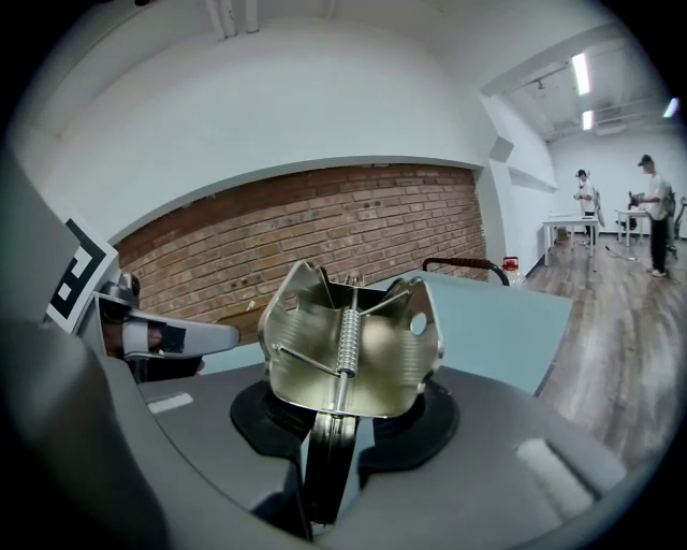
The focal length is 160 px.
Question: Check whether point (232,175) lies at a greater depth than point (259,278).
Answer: Nope

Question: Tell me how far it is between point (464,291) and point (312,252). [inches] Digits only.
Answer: 25.9

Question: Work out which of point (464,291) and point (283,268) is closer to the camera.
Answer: point (464,291)

